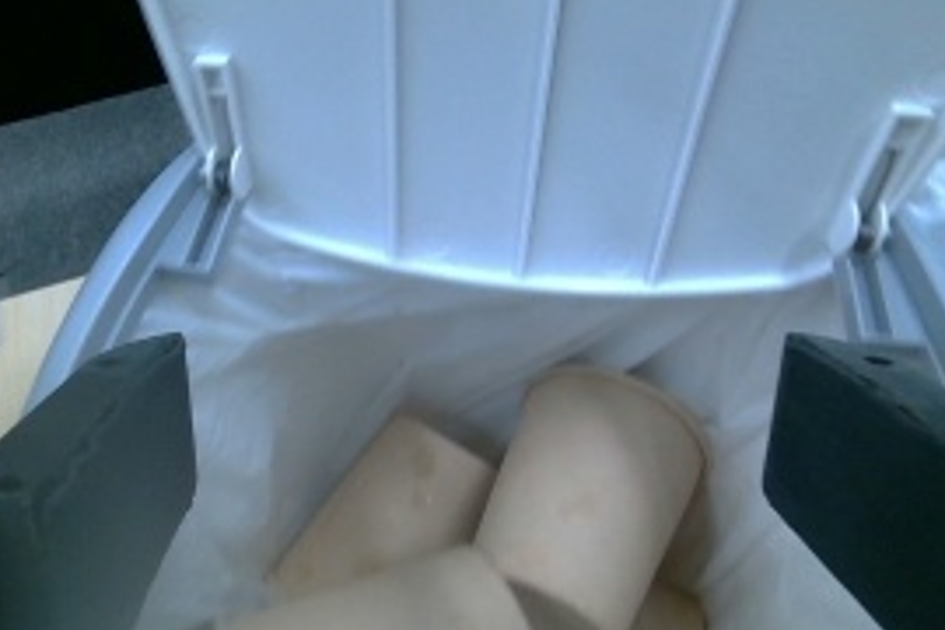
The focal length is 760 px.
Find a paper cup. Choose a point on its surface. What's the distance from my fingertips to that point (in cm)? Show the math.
Where the fingertips would meet: pixel (471, 372), depth: about 11.2 cm
Paper cup: pixel (607, 460), depth: about 25.9 cm
Ahead = object depth - fingertip depth = 25.9 - 11.2 = 14.7 cm
Right of the fingertips: about 5.8 cm
Down from the fingertips: about 3.9 cm
Total distance = sqrt(ahead^2 + right^2 + down^2) = sqrt(14.7^2 + 5.8^2 + 3.9^2) = 16.3 cm
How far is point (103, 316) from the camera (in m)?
0.16
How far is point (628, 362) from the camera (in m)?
0.26
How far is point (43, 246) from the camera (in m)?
1.37
